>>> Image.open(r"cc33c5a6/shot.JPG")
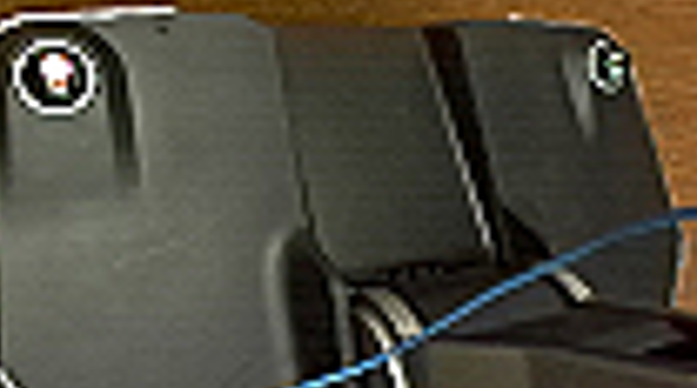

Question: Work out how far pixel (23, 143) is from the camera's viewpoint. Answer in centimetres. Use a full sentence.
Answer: Pixel (23, 143) appears at a camera distance of 40.7 centimeters.

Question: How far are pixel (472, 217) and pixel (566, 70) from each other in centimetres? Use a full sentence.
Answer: Pixel (472, 217) and pixel (566, 70) sit about 19.7 centimeters from each other.

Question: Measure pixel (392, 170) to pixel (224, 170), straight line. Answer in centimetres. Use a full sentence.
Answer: The real-world distance between pixel (392, 170) and pixel (224, 170) is approximately 16.8 centimeters.

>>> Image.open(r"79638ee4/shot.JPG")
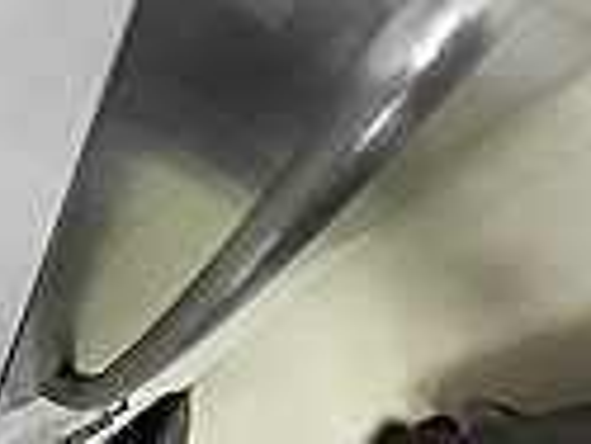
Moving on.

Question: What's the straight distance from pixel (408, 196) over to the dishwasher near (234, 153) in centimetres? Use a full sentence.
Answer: From pixel (408, 196) to the dishwasher near (234, 153) it is 56.7 centimeters.

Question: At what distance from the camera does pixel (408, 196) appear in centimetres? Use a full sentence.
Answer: Along the camera's viewing axis, pixel (408, 196) is 73.0 centimeters out.

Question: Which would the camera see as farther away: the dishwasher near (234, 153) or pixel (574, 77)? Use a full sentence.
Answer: Of the two, the dishwasher near (234, 153) and pixel (574, 77), the farther is pixel (574, 77).

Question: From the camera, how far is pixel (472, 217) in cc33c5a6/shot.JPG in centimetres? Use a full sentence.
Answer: From where the picture was taken, pixel (472, 217) in cc33c5a6/shot.JPG is about 58.4 centimeters away.

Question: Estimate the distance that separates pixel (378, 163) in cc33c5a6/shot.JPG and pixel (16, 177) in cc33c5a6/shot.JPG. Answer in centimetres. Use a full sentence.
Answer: Pixel (16, 177) in cc33c5a6/shot.JPG lies at a distance from pixel (378, 163) in cc33c5a6/shot.JPG of about 29.4 centimeters.

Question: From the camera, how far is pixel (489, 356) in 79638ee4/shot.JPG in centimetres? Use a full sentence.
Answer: Pixel (489, 356) in 79638ee4/shot.JPG lies at roughly 88.4 centimeters from the camera.

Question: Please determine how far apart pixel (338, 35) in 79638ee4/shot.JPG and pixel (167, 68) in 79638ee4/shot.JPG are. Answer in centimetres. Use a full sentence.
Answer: The straight-line distance between pixel (338, 35) in 79638ee4/shot.JPG and pixel (167, 68) in 79638ee4/shot.JPG is 6.9 centimeters.

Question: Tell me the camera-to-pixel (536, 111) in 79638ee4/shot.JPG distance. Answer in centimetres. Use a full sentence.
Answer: The camera is separated from pixel (536, 111) in 79638ee4/shot.JPG by 76.4 centimeters.

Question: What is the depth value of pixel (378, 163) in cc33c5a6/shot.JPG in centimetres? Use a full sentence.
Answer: The depth of pixel (378, 163) in cc33c5a6/shot.JPG is 55.8 centimeters.

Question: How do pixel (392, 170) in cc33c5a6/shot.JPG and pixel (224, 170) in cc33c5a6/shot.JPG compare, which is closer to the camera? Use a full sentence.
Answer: When pixel (392, 170) in cc33c5a6/shot.JPG and pixel (224, 170) in cc33c5a6/shot.JPG are compared by distance to the camera, the closer is pixel (224, 170) in cc33c5a6/shot.JPG.

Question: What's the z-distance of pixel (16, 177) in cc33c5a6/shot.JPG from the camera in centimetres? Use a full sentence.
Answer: The depth of pixel (16, 177) in cc33c5a6/shot.JPG is 40.3 centimeters.

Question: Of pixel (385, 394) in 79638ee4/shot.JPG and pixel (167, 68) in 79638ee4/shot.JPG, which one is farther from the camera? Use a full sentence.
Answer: Of pixel (167, 68) in 79638ee4/shot.JPG and pixel (385, 394) in 79638ee4/shot.JPG, the one sitting further away is pixel (385, 394) in 79638ee4/shot.JPG.

